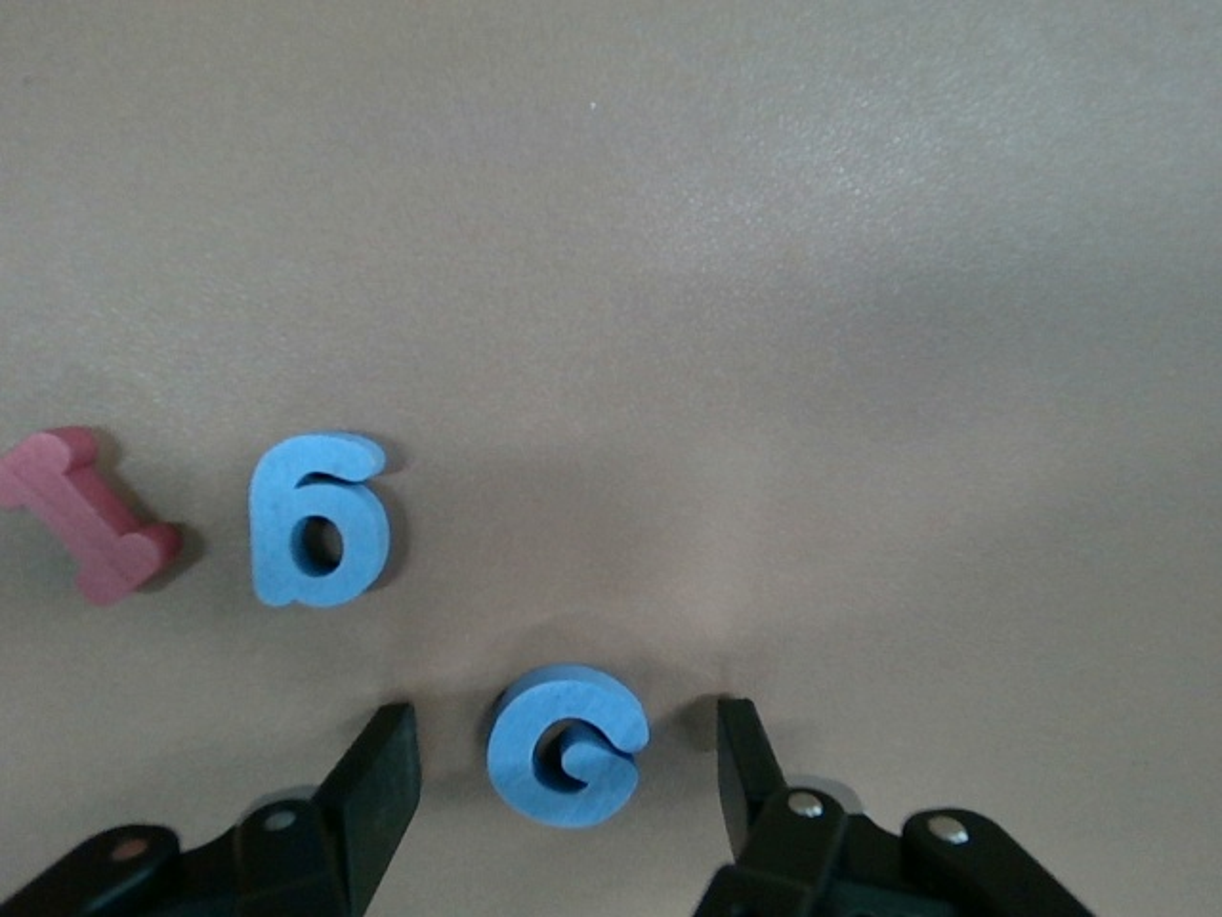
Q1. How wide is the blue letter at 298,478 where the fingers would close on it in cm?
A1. 2.5

